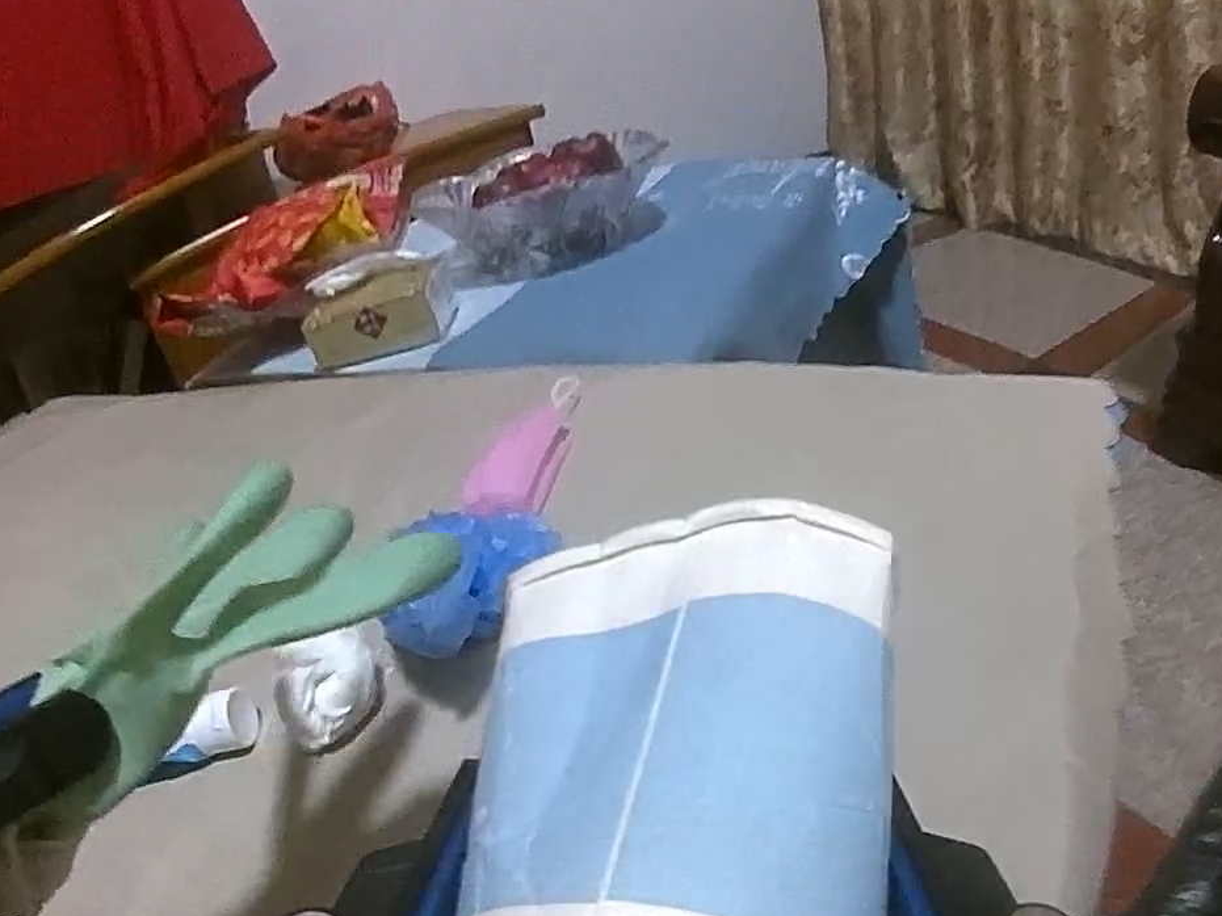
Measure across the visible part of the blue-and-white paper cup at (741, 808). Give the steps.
True size ≈ 5.0 cm
Edge pixels: (479, 778), (888, 826)
Apparent size = √((888 - 479)² + (826 - 778)²) = 412 px
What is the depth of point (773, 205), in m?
0.772
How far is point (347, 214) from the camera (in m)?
0.719
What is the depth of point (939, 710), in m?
0.275
